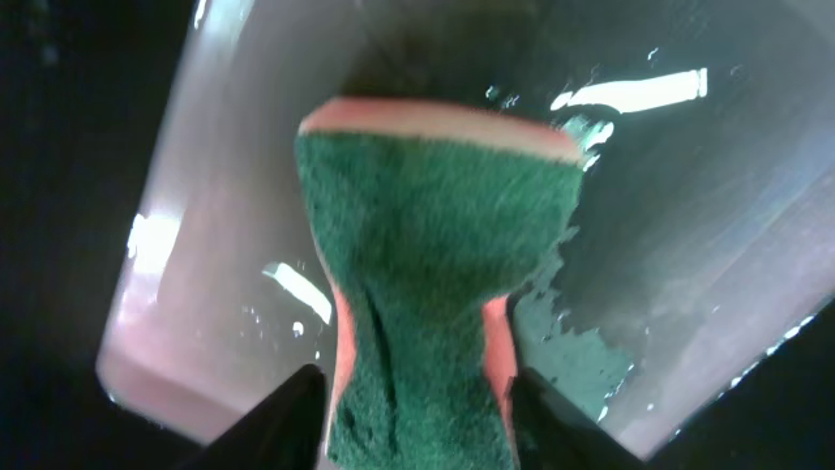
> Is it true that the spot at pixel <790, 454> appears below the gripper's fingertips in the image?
Yes.
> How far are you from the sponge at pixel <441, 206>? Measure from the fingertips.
Something like 1.7 in.
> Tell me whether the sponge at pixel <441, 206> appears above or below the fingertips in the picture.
The sponge at pixel <441, 206> appears above the fingertips in the picture.
